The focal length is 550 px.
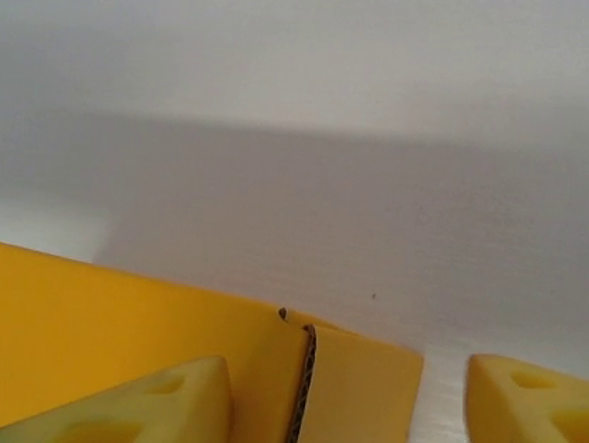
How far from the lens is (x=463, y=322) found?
18.1 centimetres

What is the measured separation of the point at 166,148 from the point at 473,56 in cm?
13.7

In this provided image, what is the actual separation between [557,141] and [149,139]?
172mm

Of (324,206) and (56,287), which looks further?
(324,206)

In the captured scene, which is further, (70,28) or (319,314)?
(70,28)

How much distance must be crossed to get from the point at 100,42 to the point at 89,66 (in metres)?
0.014

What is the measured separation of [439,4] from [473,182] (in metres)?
0.077

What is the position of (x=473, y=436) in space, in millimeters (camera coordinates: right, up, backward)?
(30, -36, -94)

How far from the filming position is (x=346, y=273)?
0.661ft

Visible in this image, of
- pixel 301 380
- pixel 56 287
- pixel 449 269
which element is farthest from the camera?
pixel 449 269

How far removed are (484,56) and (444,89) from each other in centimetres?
1.9

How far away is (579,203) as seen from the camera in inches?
6.88

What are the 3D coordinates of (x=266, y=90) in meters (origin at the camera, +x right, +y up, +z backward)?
(-0.012, 0.056, -0.235)

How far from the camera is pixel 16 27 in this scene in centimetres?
31.1

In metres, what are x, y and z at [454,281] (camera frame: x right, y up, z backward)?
(0.055, -0.021, -0.186)

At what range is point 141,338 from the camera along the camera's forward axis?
0.377 ft

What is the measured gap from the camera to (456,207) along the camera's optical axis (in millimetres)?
191

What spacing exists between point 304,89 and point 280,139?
0.024 metres

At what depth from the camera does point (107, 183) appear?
0.839ft

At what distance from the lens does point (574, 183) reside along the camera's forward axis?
0.580ft

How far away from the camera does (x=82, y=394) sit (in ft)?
0.385

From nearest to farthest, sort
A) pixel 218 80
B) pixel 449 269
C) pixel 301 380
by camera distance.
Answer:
pixel 301 380 < pixel 449 269 < pixel 218 80

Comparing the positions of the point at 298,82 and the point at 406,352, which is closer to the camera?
the point at 406,352
